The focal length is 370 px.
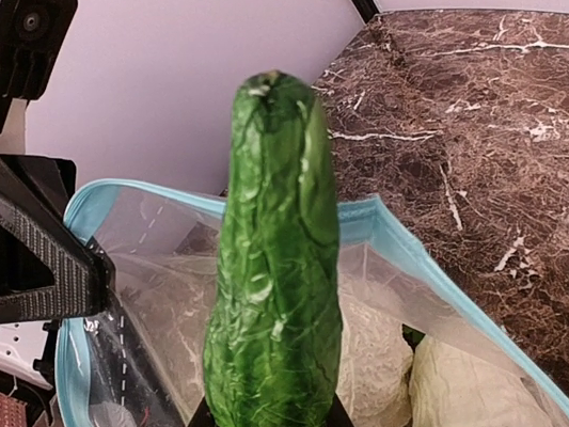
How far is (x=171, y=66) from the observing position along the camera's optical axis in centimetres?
51.2

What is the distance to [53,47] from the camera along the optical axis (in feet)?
0.382

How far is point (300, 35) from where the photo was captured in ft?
2.029

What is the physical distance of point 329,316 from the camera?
6.0 cm

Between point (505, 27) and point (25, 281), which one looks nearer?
point (25, 281)

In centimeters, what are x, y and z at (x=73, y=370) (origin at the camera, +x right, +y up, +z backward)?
(-6.3, -4.8, -9.0)

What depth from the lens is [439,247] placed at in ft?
1.034

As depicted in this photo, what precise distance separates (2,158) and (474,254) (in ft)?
1.097

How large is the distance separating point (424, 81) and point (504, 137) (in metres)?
0.160

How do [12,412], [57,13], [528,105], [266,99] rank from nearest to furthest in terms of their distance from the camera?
1. [266,99]
2. [57,13]
3. [528,105]
4. [12,412]

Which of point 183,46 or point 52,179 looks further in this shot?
point 183,46

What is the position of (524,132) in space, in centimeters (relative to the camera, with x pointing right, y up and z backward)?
(25.1, 8.3, -31.9)

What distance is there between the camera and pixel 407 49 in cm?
51.4

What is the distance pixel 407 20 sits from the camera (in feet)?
1.847

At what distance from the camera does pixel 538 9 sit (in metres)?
0.411

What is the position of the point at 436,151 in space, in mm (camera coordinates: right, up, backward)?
(168, 69, -378)

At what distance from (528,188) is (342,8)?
0.547m

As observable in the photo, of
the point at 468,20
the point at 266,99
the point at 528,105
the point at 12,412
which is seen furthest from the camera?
the point at 12,412

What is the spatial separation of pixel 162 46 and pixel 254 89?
53.2 cm

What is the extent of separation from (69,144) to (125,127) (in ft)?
0.289

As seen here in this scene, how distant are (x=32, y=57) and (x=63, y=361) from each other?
0.370 ft

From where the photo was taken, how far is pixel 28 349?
0.981ft

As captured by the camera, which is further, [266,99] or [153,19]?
[153,19]
